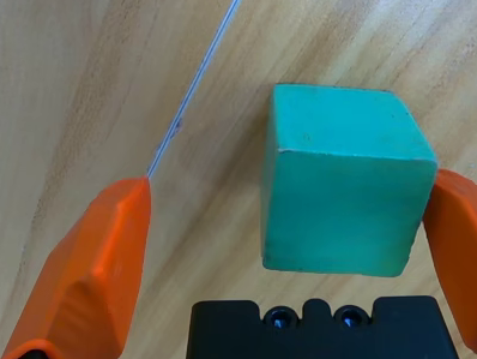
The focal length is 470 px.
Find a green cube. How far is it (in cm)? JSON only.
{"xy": [350, 163], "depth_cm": 11.4}
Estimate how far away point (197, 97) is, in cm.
14.9
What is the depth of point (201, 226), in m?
0.178
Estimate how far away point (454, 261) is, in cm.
11.6
